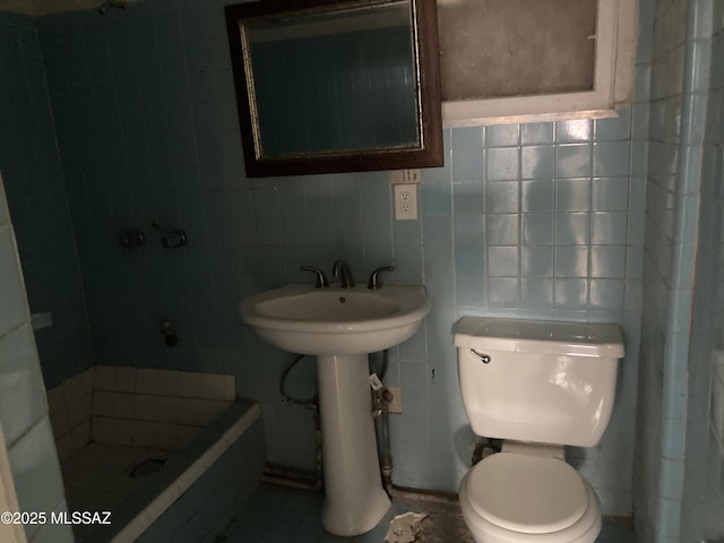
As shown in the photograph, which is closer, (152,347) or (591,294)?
(591,294)

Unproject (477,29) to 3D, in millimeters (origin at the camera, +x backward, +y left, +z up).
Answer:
(-1732, -357, 743)

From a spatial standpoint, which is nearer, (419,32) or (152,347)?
(419,32)

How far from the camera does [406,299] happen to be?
1813 mm

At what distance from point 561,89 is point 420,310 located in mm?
793

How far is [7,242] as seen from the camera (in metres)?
0.61

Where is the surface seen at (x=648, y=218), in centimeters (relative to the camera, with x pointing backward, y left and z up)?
(-163, -83, 15)

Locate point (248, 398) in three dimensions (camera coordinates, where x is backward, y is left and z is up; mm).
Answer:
(-2305, 466, -521)

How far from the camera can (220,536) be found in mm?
2014

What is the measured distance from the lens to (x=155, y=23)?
80.3 inches

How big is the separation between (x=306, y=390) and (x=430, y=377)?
1.69ft

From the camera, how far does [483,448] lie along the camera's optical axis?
1.99 metres

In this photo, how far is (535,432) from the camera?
1.77m

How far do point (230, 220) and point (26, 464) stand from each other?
158 centimetres

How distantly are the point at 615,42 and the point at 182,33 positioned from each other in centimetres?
144

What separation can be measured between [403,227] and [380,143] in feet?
0.97

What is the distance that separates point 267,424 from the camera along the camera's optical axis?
91.4 inches

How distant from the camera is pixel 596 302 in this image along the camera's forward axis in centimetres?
179

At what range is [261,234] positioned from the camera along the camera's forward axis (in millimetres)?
2111

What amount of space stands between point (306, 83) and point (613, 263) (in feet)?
3.82

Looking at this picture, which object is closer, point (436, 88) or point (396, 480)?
point (436, 88)
